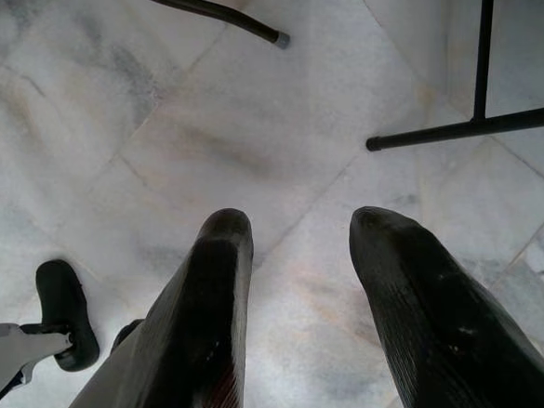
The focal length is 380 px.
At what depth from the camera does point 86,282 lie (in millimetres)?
660

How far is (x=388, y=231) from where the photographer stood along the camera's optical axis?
81 mm

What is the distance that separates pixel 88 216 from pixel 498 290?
0.74 metres

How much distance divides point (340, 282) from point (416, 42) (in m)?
0.45

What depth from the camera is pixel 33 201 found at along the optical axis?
663 millimetres

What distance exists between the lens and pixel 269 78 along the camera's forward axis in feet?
2.17

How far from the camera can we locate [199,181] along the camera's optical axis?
66.2cm

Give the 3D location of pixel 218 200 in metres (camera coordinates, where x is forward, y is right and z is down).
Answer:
(0.661, -0.094, -0.006)

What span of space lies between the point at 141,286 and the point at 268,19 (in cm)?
53.0

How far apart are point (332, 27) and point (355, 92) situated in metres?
0.12

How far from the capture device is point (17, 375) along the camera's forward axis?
461 millimetres

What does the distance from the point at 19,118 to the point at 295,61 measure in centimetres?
51.4

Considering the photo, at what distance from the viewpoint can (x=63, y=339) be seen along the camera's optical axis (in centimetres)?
58.9

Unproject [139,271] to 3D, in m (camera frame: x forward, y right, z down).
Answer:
(0.659, -0.236, 0.120)

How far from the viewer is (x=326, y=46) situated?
662 mm

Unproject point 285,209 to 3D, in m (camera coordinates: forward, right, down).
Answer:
(0.661, 0.023, 0.010)

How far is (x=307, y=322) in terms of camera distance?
26.03 inches

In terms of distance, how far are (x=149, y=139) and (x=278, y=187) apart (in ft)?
0.81
